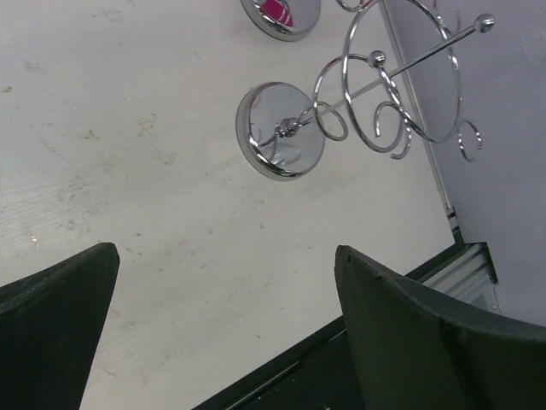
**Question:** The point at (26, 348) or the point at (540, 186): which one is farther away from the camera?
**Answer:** Between the point at (26, 348) and the point at (540, 186), the greater distance from the camera belongs to the point at (540, 186).

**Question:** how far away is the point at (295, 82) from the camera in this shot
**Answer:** The point at (295, 82) sits 59.1 centimeters from the camera.

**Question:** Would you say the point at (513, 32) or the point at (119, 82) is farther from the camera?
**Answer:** In this photo, of the point at (513, 32) and the point at (119, 82), the more distant one is the point at (513, 32).

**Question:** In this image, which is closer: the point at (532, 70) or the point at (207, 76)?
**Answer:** In the comparison between the point at (532, 70) and the point at (207, 76), the closer to the camera is the point at (207, 76).

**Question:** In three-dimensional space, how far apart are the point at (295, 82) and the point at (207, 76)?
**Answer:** The Euclidean distance from the point at (295, 82) to the point at (207, 76) measures 15.2 centimeters.

